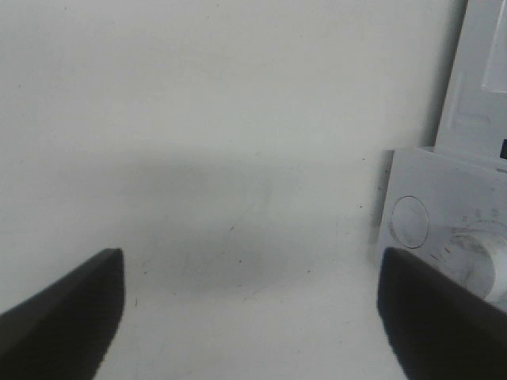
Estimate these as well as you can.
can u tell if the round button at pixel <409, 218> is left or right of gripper Right
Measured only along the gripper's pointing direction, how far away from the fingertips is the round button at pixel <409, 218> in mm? About 143 millimeters
